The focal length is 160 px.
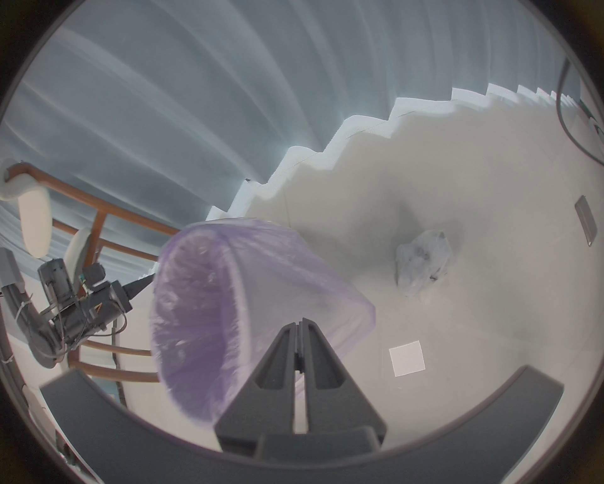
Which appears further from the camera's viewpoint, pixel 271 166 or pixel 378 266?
pixel 271 166

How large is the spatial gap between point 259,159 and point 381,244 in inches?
15.16

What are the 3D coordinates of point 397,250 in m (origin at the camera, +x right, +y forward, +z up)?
(0.176, 0.274, -0.015)

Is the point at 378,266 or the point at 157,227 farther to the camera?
the point at 157,227

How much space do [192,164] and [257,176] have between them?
19.8 cm

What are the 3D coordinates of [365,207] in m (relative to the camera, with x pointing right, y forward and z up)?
(0.142, 0.345, 0.077)

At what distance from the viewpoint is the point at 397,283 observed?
0.266 metres

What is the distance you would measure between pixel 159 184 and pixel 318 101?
48.1 cm

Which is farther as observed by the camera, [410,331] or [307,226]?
[307,226]

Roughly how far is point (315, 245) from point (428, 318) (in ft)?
0.888

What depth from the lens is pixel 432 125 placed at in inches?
12.30

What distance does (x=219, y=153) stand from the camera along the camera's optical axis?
16.30 inches

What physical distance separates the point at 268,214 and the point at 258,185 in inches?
5.27

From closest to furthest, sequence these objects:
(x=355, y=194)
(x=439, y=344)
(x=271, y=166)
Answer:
(x=439, y=344), (x=355, y=194), (x=271, y=166)

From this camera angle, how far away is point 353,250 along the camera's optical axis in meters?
0.328

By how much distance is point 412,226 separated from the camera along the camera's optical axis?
0.283 metres

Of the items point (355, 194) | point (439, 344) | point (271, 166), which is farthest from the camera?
point (271, 166)

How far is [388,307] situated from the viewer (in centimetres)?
26.1

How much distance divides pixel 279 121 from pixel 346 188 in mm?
262

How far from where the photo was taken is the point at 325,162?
0.448 metres

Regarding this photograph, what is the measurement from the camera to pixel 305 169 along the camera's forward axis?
0.475m

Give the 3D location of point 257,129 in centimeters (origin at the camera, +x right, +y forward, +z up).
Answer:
(-11.9, 38.2, 30.4)

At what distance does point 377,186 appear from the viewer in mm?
346
